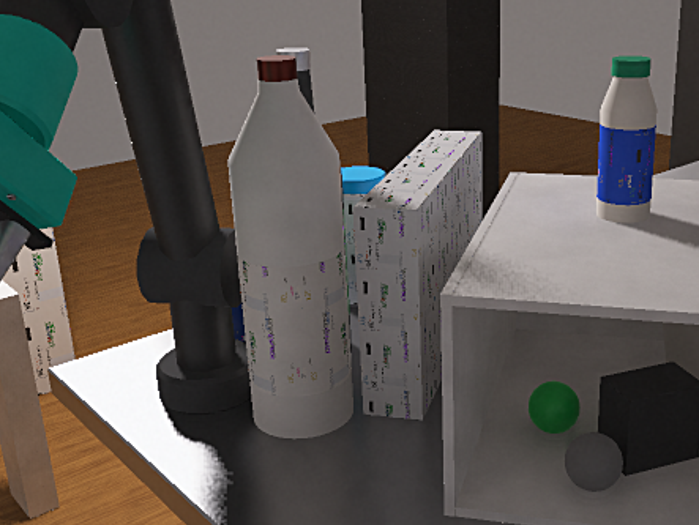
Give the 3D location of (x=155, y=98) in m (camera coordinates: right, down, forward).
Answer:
(-0.146, -0.124, 0.694)

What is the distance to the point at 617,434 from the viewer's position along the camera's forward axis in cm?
66.7

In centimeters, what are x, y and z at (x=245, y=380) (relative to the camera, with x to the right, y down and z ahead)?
(-9.2, 10.6, 81.7)

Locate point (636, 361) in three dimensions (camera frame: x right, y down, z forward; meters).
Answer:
(0.275, 0.096, 0.835)

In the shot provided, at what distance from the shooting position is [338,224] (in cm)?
72.5

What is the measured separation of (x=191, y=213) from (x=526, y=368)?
13.35 inches

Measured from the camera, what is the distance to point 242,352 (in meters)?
0.845

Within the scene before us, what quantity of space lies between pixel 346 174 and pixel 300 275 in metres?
0.297

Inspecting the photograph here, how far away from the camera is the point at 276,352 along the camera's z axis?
2.421 ft

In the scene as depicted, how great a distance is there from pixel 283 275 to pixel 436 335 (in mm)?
171

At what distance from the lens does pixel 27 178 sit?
0.542 m

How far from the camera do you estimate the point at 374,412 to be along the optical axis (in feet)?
2.587

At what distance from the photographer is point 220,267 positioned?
764 millimetres

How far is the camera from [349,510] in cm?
66.7

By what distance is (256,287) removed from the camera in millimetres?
725
